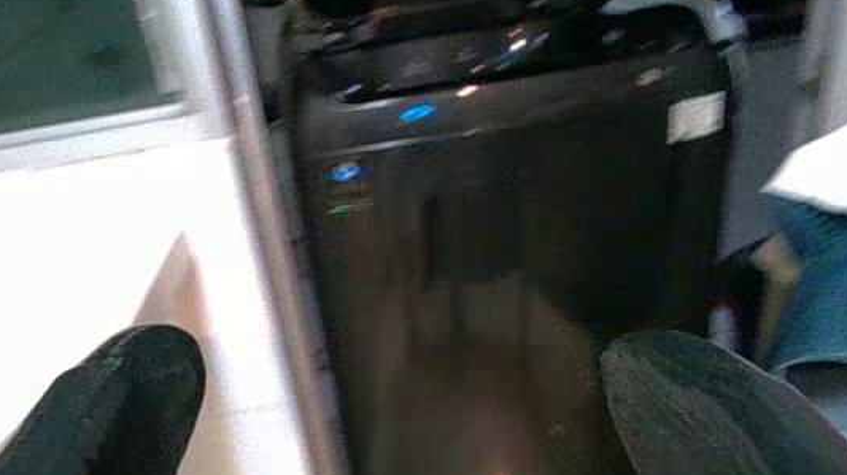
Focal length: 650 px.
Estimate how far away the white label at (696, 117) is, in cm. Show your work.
Actual size ≈ 6.2 cm
Edges: (667, 124), (723, 112)
Size in the image = √((723 - 667)² + (124 - 112)²) = 57 px
Distance from the camera = focal length · actual size / size in the image = 650 · 6.2 / 57 = 70.7 cm
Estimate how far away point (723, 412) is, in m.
0.07
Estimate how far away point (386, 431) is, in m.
0.89
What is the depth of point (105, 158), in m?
0.56
